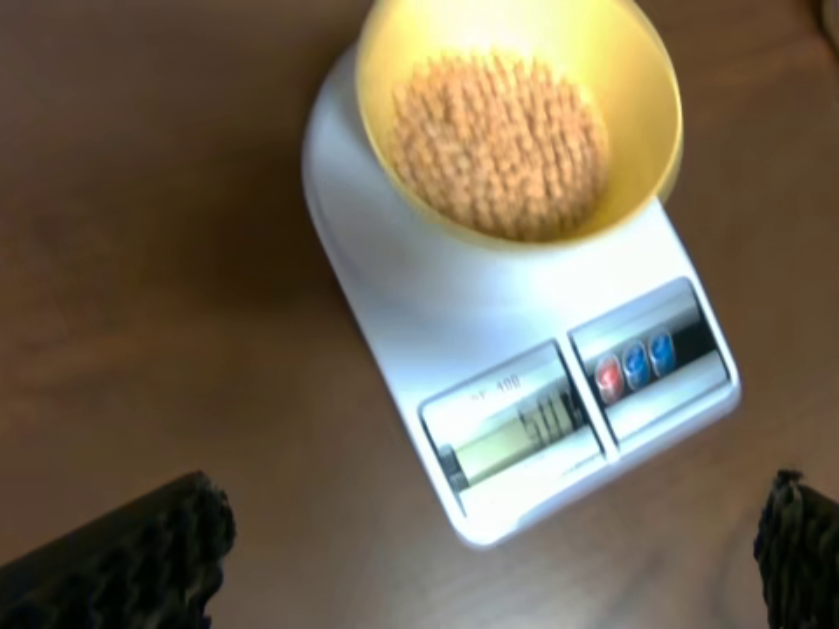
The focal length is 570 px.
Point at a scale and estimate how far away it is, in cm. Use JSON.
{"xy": [553, 352], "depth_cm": 24.9}
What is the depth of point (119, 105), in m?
0.255
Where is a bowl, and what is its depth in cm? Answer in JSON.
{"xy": [591, 35], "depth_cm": 23.1}
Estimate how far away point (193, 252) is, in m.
0.249
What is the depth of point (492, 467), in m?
0.239
